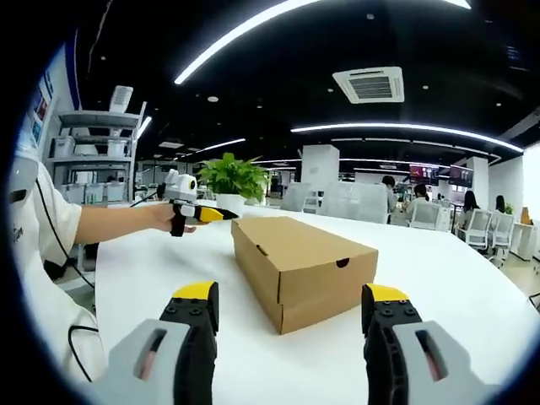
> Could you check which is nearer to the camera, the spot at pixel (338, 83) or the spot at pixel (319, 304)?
Looks like the spot at pixel (319, 304).
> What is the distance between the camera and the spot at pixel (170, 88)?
219.8cm from the camera.
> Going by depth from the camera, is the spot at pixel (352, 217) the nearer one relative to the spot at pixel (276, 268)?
No.
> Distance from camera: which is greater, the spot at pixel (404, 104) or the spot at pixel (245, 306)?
The spot at pixel (404, 104).
